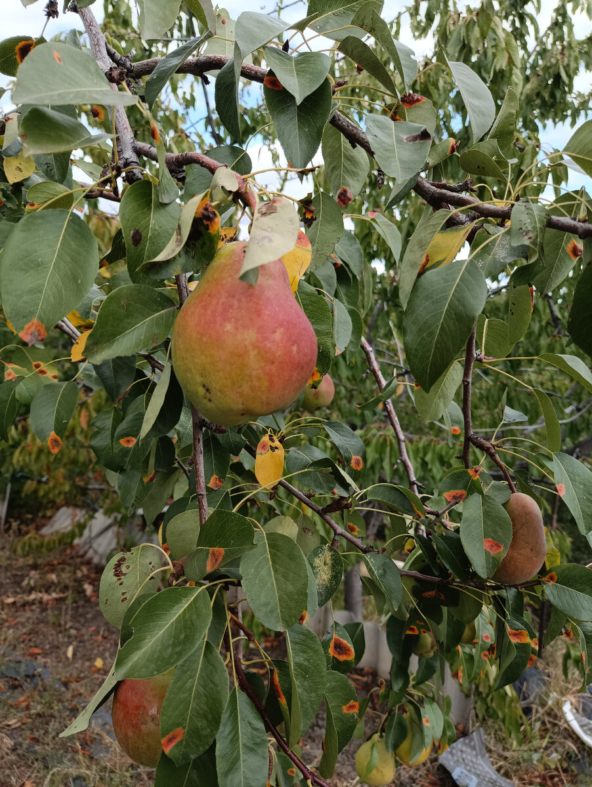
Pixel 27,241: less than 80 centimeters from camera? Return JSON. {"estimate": true}
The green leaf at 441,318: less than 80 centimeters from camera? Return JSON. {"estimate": true}
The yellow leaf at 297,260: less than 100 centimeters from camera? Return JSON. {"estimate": true}
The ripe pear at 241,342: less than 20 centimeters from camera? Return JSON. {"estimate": false}
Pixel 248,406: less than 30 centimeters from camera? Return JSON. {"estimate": false}
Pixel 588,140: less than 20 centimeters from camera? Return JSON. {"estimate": false}
